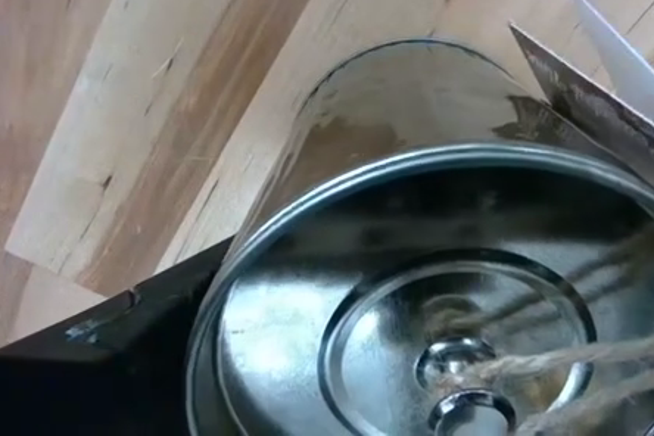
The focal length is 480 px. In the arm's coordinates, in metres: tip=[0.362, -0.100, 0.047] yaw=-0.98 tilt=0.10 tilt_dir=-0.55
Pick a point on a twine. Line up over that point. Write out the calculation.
Twine: pixel (651, 339)
Going straight down, the gripper lands at: (433, 260)
Gap right in the image ≈ 0.025 m
Gap up in the image ≈ 0.009 m, ignoring height (the point only appears below the landing spot because of the viewpoint)
Image right, in the arm's axes = (cos(yaw), sin(yaw)) = (cos(-0.98), sin(-0.98)) = (0.557, -0.830)
Image up, in the arm's axes = (-sin(yaw), cos(yaw)) = (0.830, 0.557)
Move = gap right · image right + gap up · image up = 0.025 · (0.557, -0.830) + 0.009 · (0.830, 0.557) = (0.021, -0.016) m
Goal = tip + move = (0.362, -0.100) + (0.021, -0.016) = (0.383, -0.116) m
Distance to move = √(0.021² + (-0.016)²) = 0.026 m
Lined up to begin with (within 0.02 m)? 0.026 ≥ 0.02, so no
